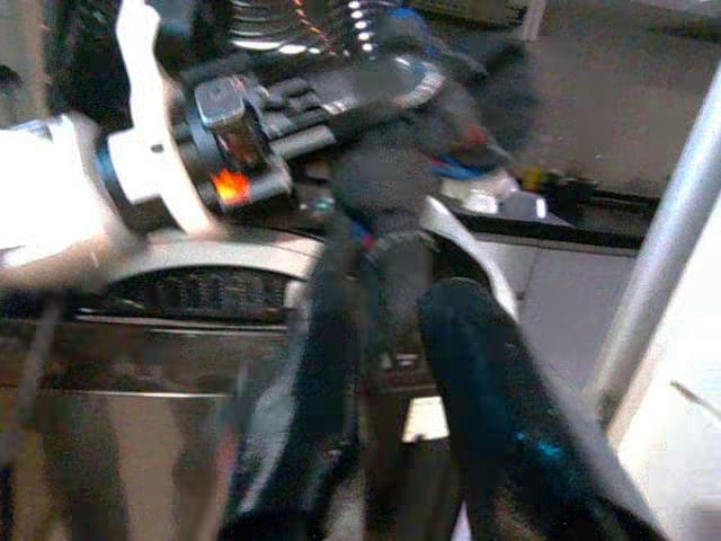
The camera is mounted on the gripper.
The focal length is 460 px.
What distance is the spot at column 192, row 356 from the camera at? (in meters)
About 0.363 m.
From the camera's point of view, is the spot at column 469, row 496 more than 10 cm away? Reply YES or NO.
NO
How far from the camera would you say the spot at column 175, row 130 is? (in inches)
That's 6.3 in.
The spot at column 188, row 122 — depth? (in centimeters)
Depth: 15.8 cm.
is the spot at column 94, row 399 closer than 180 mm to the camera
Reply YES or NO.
NO
